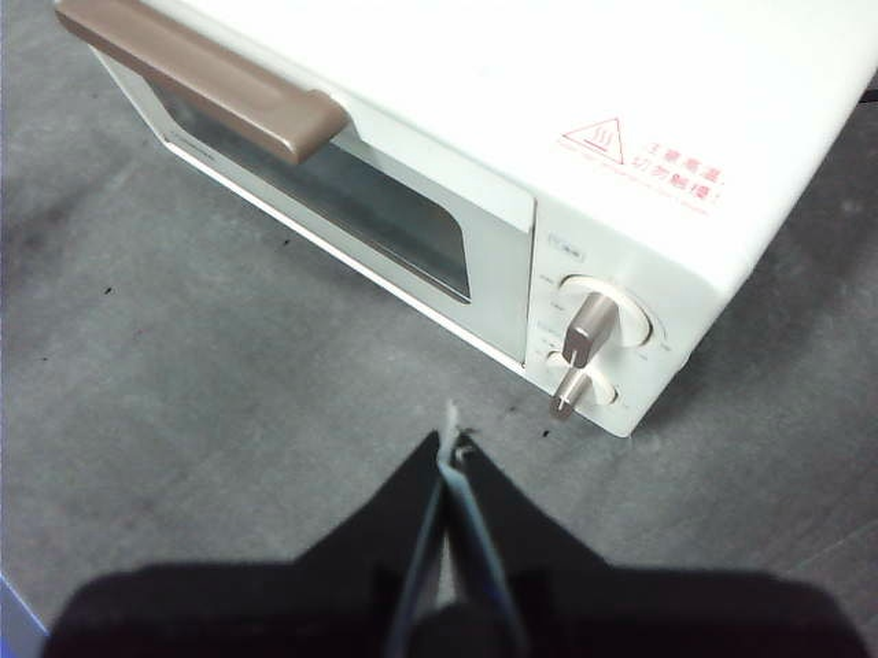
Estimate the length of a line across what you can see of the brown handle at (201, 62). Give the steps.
Physical size: about 2.3 cm
Opposite edges: (184, 96), (213, 42)
Size in the image = sqrt((213 - 184)^2 + (96 - 42)^2) = 61 px
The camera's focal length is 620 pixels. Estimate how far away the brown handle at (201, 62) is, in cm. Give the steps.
Depth = focal length * physical size / size in the image = 620 * 2.3 / 61 = 23.4 cm
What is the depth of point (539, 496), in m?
0.344
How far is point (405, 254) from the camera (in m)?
0.315
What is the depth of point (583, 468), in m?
0.349
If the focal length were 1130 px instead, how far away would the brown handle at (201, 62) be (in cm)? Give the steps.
Depth = focal length * physical size / size in the image = 1130 * 2.3 / 61 = 42.6 cm
